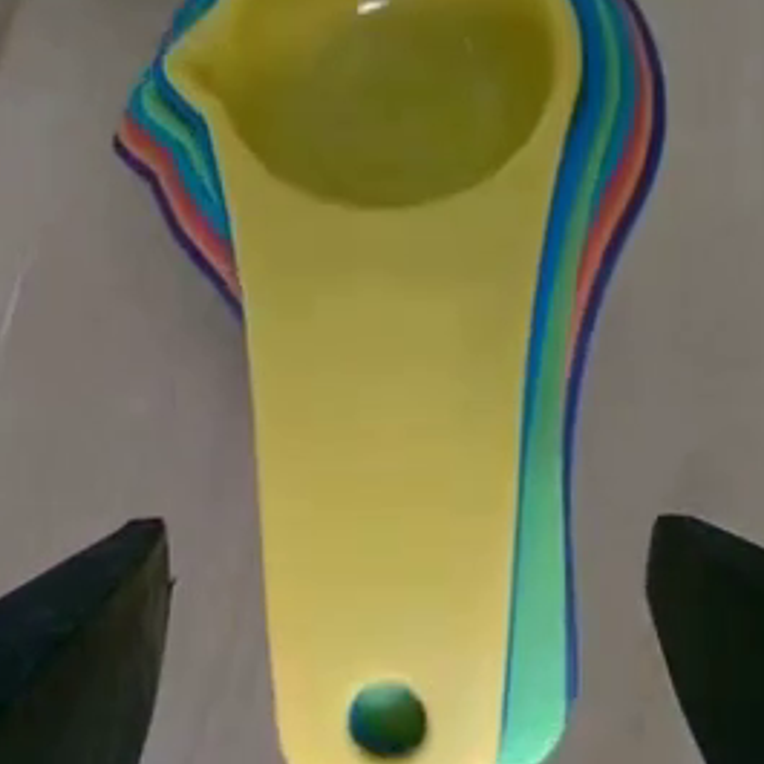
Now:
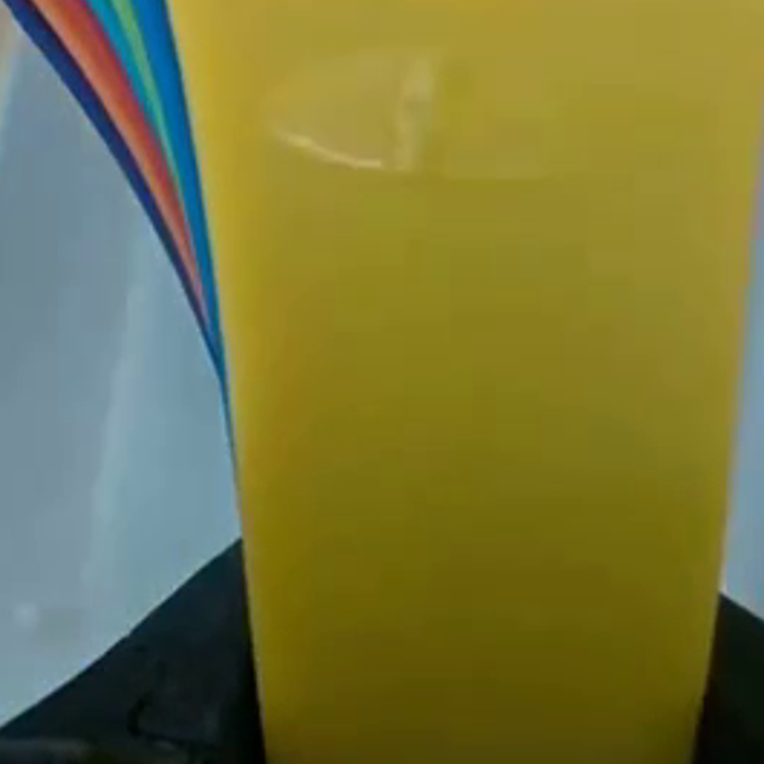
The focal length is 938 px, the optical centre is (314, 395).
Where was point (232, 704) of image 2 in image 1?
on the gripper
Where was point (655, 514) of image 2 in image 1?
moved
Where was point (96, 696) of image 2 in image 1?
on the gripper
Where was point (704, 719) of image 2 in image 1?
on the gripper
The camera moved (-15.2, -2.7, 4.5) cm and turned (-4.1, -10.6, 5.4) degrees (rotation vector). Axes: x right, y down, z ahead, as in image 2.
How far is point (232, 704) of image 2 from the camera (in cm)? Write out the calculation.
Same point in image 1: it moves with the camera, so can't triangulate
Depth by eye ≈ 6.6 cm
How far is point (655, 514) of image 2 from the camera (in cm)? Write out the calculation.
Same point in image 1: it moved, so can't triangulate
Depth by eye ≈ 6.2 cm
